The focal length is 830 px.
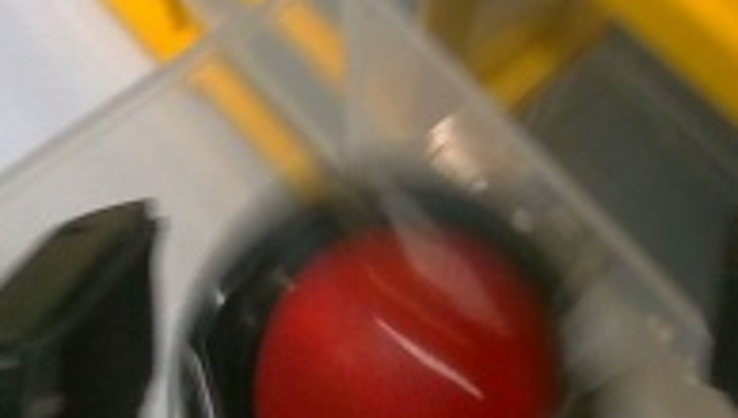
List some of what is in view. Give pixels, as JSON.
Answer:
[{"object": "red-and-black round button", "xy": [405, 393]}, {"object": "clear pulled-out drawer", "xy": [119, 165]}]

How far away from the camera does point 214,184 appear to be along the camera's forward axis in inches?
12.44

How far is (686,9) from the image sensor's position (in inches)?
3.98

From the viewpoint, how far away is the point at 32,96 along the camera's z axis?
0.34 m

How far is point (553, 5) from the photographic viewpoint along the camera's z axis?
0.21 meters

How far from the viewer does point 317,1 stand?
0.13 meters

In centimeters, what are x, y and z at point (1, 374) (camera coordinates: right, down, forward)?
(-2.8, 1.3, 6.3)

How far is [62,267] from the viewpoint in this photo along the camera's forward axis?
0.08m

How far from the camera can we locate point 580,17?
209mm

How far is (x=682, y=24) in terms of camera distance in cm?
10.3
